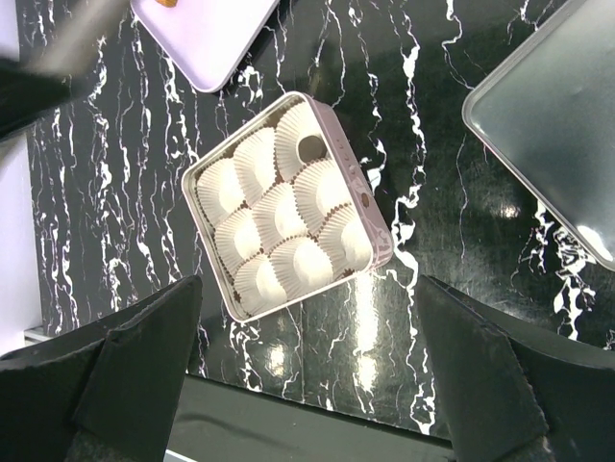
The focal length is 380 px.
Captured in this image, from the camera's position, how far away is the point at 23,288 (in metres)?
0.752

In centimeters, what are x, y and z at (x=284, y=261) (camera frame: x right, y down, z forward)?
(-2.8, 2.8, 40.3)

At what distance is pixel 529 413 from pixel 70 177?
73.5 cm

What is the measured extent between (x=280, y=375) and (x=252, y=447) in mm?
112

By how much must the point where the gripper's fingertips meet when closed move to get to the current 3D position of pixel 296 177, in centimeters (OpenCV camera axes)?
(-1.3, -7.7, 23.0)

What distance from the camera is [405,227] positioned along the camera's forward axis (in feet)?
1.188

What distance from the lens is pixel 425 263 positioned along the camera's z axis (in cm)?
35.6

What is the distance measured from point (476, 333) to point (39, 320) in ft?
3.009

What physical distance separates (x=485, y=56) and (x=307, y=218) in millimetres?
213

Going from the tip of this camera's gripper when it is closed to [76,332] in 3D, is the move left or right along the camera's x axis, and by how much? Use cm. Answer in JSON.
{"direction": "left", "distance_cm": 5.5}

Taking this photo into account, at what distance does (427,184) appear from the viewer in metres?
0.349

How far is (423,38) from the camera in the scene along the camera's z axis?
34.1cm

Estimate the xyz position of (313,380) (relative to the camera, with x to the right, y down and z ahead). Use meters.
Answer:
(0.003, 0.165, 0.427)

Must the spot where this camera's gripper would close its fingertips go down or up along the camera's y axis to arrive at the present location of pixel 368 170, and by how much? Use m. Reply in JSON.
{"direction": "up", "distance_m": 0.084}

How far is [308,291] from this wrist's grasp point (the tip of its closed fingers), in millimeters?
252

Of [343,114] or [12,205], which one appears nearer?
[343,114]

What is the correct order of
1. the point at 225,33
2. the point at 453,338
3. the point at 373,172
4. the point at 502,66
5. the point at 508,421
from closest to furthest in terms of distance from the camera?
1. the point at 508,421
2. the point at 453,338
3. the point at 502,66
4. the point at 373,172
5. the point at 225,33

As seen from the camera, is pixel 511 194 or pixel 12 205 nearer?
pixel 511 194

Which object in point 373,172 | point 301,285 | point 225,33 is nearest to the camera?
point 373,172

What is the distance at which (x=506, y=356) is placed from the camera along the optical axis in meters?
0.080

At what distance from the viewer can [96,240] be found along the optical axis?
61.2cm

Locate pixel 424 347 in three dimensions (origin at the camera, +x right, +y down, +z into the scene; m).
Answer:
(0.109, 0.109, 0.362)

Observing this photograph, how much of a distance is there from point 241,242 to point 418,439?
27.4cm

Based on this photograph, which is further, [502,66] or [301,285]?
[301,285]

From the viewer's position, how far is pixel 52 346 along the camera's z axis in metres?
0.080

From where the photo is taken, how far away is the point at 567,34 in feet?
0.945

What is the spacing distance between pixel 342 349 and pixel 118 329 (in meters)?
0.341
